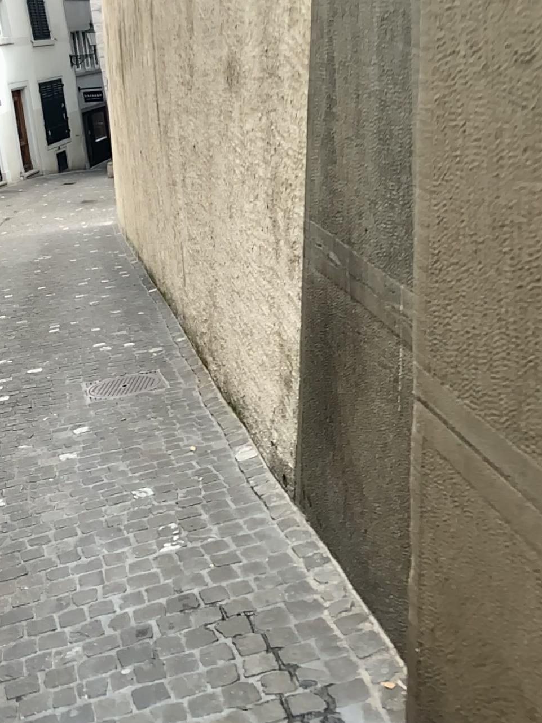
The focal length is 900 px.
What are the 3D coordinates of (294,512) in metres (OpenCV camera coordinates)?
(0.09, 0.58, 3.44)

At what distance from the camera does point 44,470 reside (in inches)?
167

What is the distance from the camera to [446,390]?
149 cm

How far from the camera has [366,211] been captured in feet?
7.14

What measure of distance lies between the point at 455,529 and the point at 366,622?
1205 mm

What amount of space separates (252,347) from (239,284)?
0.32m

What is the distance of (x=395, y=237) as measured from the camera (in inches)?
79.1

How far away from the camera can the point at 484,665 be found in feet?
4.85

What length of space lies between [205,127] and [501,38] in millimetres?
3650

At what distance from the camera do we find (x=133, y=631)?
2.76m

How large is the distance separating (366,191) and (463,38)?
898mm

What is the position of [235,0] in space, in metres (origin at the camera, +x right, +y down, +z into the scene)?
(-0.15, -1.47, 3.67)

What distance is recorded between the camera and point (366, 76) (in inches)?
79.8

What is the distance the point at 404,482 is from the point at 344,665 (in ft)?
1.91

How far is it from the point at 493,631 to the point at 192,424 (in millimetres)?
3369

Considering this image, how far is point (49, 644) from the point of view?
9.01ft

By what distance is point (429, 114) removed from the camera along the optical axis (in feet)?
4.54

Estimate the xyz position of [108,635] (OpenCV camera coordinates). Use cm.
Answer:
(-50, 84, 276)
